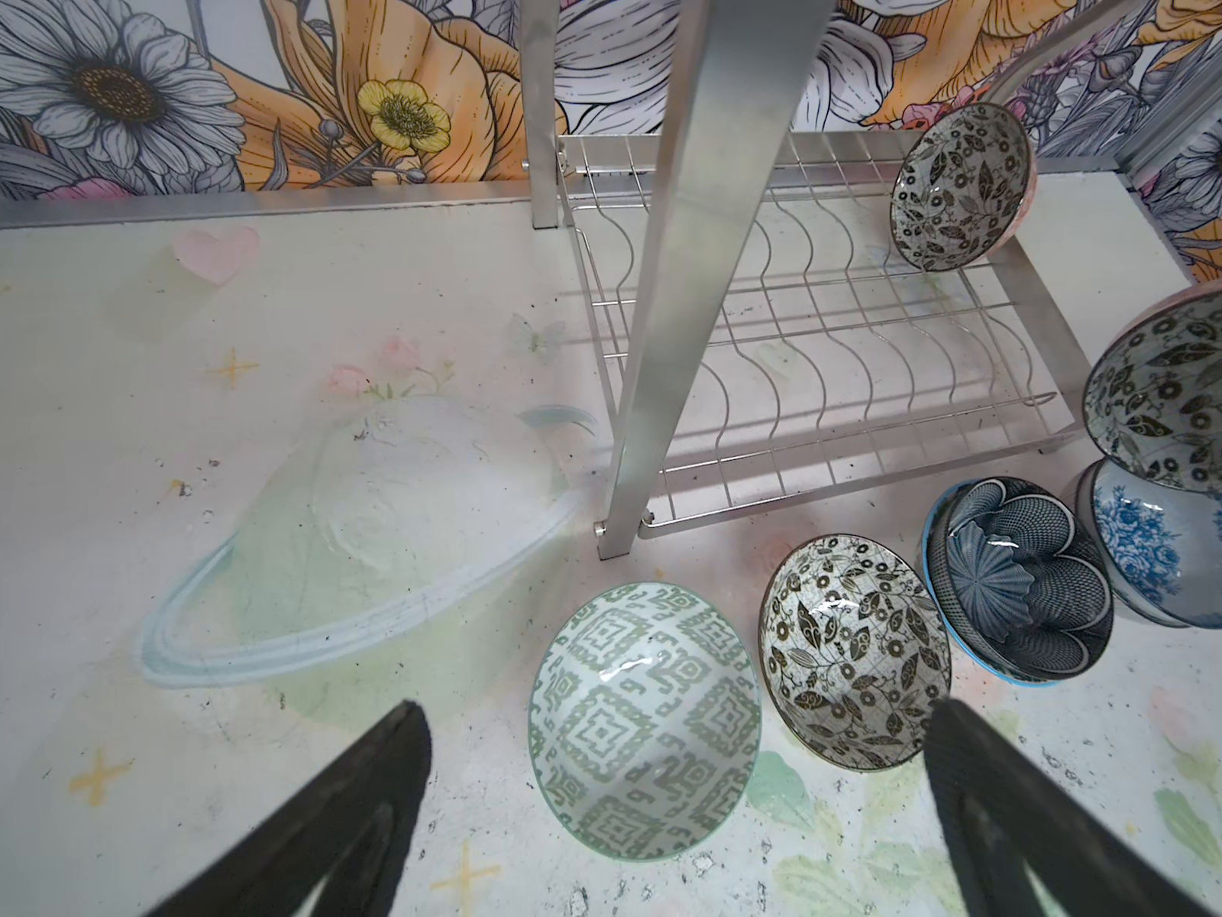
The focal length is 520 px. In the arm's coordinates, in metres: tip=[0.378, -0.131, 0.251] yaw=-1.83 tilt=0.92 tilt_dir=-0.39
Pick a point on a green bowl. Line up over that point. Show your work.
Green bowl: at (641, 716)
Spot straight below the gripper: (609, 717)
Error right in the picture ≈ 0.019 m
Error up in the picture ≈ 0.000 m
Picture right, in the arm's axes = (cos(yaw), sin(yaw)) = (cos(-1.83), sin(-1.83)) = (-0.256, -0.967)
Picture up, in the arm's axes = (-sin(yaw), cos(yaw)) = (0.967, -0.256)
Move = error right × picture right + error up × picture up = 0.019 × (-0.256, -0.967) + 0.000 × (0.967, -0.256) = (-0.005, -0.018) m
New position = tip + move = (0.378, -0.131) + (-0.005, -0.018) = (0.373, -0.149) m
Length of the move = √((-0.005)² + (-0.018)²) = 0.019 m
Lined up before the move (within 0.02 m)? 0.019 < 0.02, so yes
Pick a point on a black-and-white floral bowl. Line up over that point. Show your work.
Black-and-white floral bowl: at (855, 651)
Spot straight below the gripper: (609, 717)
Error right in the picture ≈ 0.158 m
Error up in the picture ≈ 0.035 m
Picture right, in the arm's axes = (cos(yaw), sin(yaw)) = (cos(-1.83), sin(-1.83)) = (-0.256, -0.967)
Picture up, in the arm's axes = (-sin(yaw), cos(yaw)) = (0.967, -0.256)
Move = error right × picture right + error up × picture up = 0.158 × (-0.256, -0.967) + 0.035 × (0.967, -0.256) = (-0.007, -0.162) m
New position = tip + move = (0.378, -0.131) + (-0.007, -0.162) = (0.371, -0.293) m
Length of the move = √((-0.007)² + (-0.162)²) = 0.162 m
Lined up before the move (within 0.02 m)? 0.162 ≥ 0.02, so no
